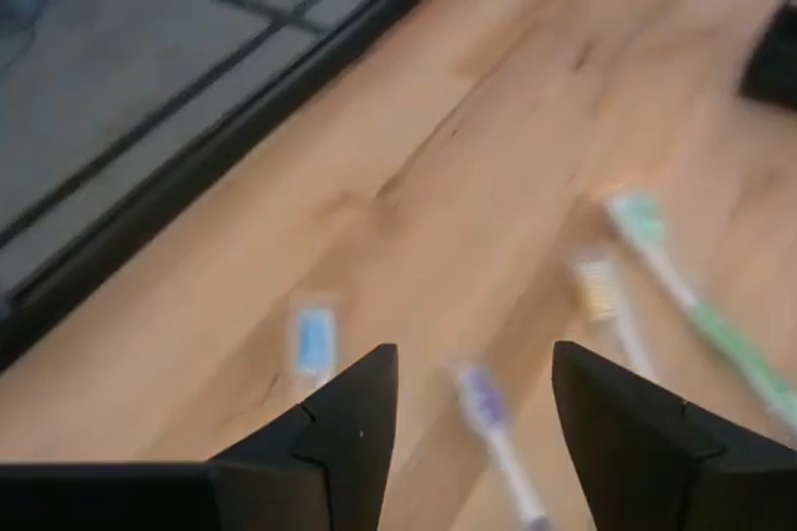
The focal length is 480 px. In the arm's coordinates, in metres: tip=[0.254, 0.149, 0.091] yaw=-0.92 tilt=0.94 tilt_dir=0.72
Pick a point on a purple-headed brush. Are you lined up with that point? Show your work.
Purple-headed brush: at (481, 401)
Going straight down, the gripper lands at: (487, 456)
Offset right in the picture ≈ -0.001 m
Offset up in the picture ≈ 0.021 m
Picture right, in the arm's axes = (cos(yaw), sin(yaw)) = (cos(-0.92), sin(-0.92)) = (0.606, -0.796)
Picture up, in the arm's axes = (-sin(yaw), cos(yaw)) = (0.796, 0.606)
Move = offset right · picture right + offset up · picture up = -0.001 · (0.606, -0.796) + 0.021 · (0.796, 0.606) = (0.016, 0.014) m
Target = tip + move = (0.254, 0.149) + (0.016, 0.014) = (0.270, 0.163) m
Length of the move = √(0.016² + 0.014²) = 0.021 m
Lined up (within 0.02 m)? 0.021 ≥ 0.02, so no
